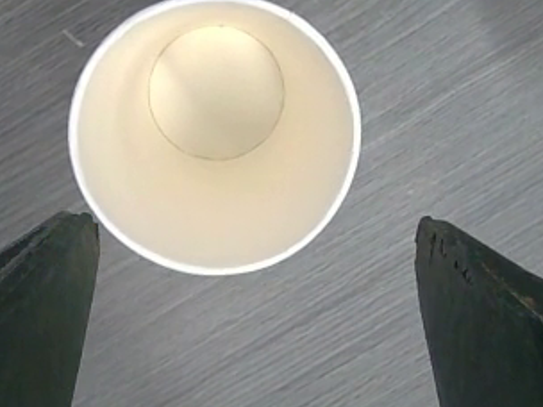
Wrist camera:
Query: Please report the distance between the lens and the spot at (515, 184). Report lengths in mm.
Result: 341 mm.
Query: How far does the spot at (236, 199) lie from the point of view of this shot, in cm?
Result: 27.8 cm.
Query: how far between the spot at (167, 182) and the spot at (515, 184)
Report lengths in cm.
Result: 17.2 cm.
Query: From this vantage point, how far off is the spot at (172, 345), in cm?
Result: 35.1 cm.
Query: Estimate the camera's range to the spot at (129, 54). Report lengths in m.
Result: 0.240 m.
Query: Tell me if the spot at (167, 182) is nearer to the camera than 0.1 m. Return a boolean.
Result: False
